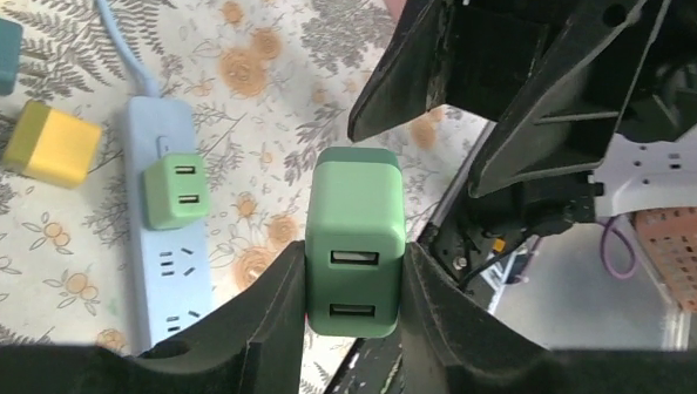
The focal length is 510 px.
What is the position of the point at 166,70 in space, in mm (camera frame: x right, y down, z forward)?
(-142, -98, 393)

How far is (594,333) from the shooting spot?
2.320 feet

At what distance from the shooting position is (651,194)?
1.442 feet

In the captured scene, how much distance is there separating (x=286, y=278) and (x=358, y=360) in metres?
0.36

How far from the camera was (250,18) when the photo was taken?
454 mm

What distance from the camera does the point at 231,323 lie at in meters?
0.09

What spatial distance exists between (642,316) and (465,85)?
0.75 m

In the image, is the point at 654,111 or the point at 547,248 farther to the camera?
the point at 547,248

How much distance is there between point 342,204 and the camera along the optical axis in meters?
0.13

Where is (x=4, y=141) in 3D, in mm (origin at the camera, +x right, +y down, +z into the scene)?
(-214, -35, 316)

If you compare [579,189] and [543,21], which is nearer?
[543,21]

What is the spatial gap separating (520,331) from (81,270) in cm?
47.6

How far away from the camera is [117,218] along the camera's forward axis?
0.35 m

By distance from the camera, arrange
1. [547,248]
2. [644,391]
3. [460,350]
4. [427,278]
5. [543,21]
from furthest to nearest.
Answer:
[547,248], [543,21], [427,278], [460,350], [644,391]

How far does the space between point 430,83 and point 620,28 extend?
0.280 feet

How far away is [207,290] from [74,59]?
185mm

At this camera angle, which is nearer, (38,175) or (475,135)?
(38,175)

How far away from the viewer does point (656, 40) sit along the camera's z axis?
0.27m

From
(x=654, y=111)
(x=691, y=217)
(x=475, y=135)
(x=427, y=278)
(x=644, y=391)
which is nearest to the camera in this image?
(x=644, y=391)

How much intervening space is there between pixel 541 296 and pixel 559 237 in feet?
0.34

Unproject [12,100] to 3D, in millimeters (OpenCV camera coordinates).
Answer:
(-214, -62, 323)

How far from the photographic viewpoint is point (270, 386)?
7.4cm

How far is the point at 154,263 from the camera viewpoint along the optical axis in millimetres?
328
